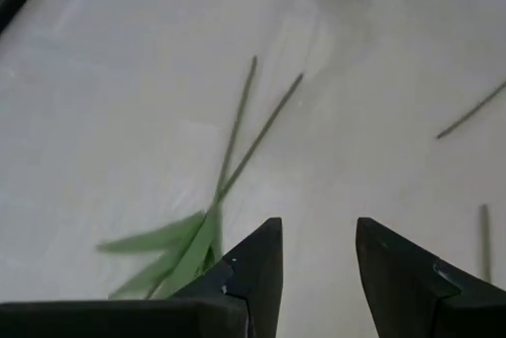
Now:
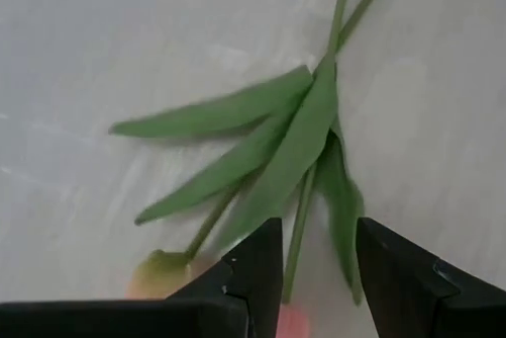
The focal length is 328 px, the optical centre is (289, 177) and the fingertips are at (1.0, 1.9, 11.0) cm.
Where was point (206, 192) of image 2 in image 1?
[148, 280]
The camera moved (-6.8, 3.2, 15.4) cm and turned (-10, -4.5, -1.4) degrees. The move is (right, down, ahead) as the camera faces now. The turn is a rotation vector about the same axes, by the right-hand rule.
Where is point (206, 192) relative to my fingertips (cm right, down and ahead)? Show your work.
Match in image 1: (148, 280)
Lens distortion: small, but there's too little parallax to triangulate reliably
Estimated depth ≈ 14.9 cm
Right of the camera = (x − centre x) × depth ÷ focal length = (206 − 289) × 14.9 ÷ 328 = -3.8 cm
Down from the camera = (y − centre y) × depth ÷ focal length = (192 − 177) × 14.9 ÷ 328 = 0.7 cm
Offset = (right, down, depth) − fingertips = (-3.8, 0.7, 14.9) − (1.0, 1.9, 11.0) = (-4.8, -1.2, 3.9) cm
Is that point where the fingertips would close? no
